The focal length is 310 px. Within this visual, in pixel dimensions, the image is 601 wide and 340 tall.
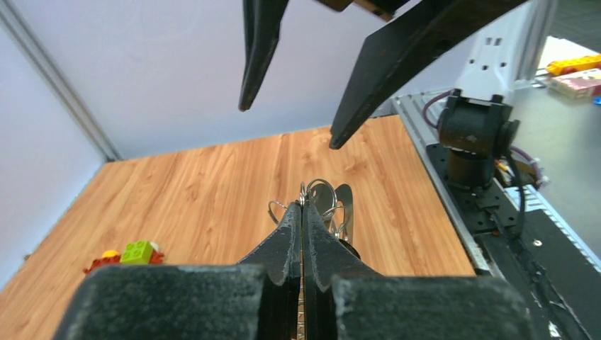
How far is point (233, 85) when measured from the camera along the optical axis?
70.1 cm

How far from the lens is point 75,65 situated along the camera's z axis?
657 mm

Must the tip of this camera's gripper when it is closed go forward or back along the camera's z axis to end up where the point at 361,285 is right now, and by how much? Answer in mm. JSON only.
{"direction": "back", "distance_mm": 116}

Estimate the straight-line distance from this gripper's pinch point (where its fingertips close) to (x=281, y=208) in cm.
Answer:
36.8

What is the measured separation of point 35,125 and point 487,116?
80.2 centimetres

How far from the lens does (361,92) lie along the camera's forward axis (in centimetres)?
17.0

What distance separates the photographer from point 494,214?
41.3 centimetres

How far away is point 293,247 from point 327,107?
0.679 metres

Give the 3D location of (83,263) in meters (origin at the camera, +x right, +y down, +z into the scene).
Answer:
(-0.366, 0.150, 0.500)

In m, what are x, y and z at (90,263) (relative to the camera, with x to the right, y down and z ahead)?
(-0.355, 0.149, 0.499)

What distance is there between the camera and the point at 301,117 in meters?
0.757

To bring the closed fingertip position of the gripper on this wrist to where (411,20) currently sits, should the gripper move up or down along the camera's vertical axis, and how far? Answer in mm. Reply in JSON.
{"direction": "up", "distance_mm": 90}

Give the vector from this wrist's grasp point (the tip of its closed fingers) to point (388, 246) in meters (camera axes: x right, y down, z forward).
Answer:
(0.113, 0.084, 0.268)

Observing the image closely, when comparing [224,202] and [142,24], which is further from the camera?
[142,24]

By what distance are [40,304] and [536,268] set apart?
679 millimetres

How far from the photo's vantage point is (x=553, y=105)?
590mm

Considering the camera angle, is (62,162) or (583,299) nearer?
(583,299)

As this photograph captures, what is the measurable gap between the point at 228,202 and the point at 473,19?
487 millimetres

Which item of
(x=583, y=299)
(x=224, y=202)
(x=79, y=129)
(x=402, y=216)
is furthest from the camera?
(x=79, y=129)

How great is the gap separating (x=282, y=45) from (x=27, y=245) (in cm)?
62.1

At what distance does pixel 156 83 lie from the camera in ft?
2.267

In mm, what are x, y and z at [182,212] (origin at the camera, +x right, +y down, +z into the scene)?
(-224, 71, 554)

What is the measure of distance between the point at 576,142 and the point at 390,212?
339 mm

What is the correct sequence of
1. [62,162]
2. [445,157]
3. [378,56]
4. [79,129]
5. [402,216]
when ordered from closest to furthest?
[378,56]
[402,216]
[445,157]
[62,162]
[79,129]

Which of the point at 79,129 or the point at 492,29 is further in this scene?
the point at 79,129

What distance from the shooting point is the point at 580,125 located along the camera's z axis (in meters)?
0.531

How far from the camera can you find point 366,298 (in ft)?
0.106
